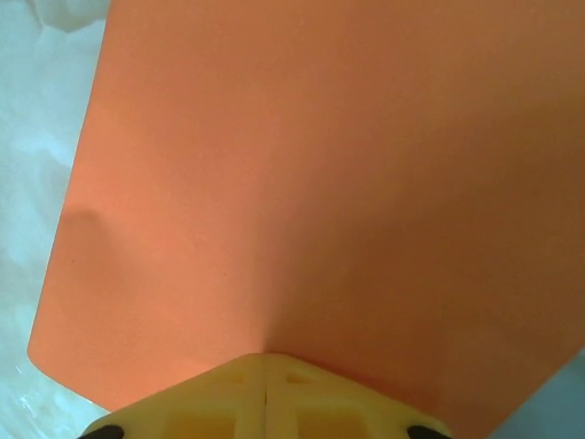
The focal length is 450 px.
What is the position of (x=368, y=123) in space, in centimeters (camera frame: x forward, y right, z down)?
(6.7, 1.1, -1.4)

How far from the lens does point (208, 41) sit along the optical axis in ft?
0.241

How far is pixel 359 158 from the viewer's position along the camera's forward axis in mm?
69

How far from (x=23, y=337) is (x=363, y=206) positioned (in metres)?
0.116

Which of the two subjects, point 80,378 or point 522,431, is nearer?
point 522,431

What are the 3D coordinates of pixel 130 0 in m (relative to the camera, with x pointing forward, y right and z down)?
(0.078, -0.029, -0.039)

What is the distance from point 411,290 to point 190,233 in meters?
0.042

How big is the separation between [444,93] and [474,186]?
1.3cm

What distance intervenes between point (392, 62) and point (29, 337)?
0.127 meters

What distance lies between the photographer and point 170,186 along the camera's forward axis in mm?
87

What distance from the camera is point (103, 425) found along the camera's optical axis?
64 mm

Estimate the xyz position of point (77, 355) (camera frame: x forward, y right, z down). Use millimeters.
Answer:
(120, -59, 37)

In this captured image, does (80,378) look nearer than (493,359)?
No

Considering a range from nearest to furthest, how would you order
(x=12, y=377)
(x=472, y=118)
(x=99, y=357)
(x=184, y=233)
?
(x=472, y=118) → (x=184, y=233) → (x=99, y=357) → (x=12, y=377)

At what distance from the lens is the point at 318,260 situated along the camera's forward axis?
0.078 m

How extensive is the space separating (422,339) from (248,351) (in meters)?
0.035

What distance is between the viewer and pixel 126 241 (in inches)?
3.81

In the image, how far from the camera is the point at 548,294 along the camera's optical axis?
6.4 cm

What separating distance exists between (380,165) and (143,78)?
46 millimetres

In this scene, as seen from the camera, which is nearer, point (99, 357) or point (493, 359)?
point (493, 359)

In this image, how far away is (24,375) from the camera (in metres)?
0.138

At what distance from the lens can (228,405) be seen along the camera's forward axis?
0.071 m

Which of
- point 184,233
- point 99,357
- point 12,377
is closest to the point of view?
point 184,233
